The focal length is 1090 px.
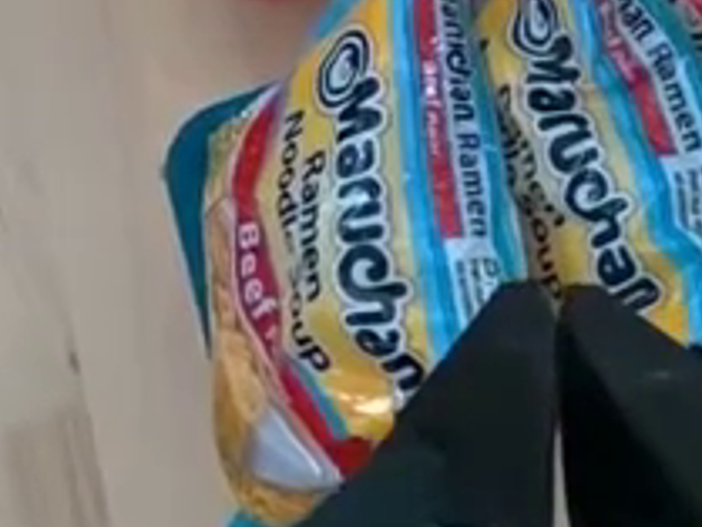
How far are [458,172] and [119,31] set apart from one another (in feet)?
0.76

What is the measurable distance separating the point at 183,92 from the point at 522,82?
200mm

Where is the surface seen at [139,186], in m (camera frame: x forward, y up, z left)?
(0.424, 0.030, 0.079)

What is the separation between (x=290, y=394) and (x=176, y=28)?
0.21 meters

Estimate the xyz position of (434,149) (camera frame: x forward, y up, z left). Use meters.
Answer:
(0.255, 0.027, -0.020)

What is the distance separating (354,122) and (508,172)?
39mm

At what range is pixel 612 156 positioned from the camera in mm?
243

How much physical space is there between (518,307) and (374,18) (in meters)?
0.18

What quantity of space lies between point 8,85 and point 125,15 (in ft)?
0.18

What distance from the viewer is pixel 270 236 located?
0.28 meters

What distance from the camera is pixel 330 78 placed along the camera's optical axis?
273 millimetres

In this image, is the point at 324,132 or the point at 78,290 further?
the point at 78,290

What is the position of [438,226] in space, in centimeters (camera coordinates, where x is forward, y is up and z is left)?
(24.9, 0.9, -2.1)

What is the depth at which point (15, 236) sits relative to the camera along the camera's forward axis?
437 mm

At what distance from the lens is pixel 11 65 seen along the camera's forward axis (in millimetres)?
453

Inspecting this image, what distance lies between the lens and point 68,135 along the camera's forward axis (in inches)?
17.23

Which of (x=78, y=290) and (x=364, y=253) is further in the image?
(x=78, y=290)

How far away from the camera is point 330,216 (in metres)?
0.26

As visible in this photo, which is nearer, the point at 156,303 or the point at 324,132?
the point at 324,132

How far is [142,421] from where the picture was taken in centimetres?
40.5

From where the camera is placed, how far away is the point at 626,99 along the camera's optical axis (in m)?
0.25
